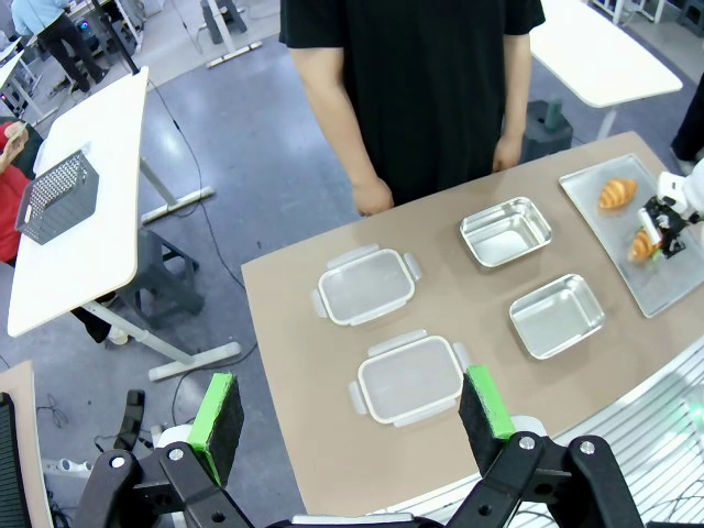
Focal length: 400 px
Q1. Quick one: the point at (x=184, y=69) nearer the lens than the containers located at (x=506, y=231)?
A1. no

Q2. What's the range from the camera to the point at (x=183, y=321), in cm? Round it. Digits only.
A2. 188

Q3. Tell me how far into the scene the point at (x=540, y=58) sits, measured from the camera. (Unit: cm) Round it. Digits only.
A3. 115

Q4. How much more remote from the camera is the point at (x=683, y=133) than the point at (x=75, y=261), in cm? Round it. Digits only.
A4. 68

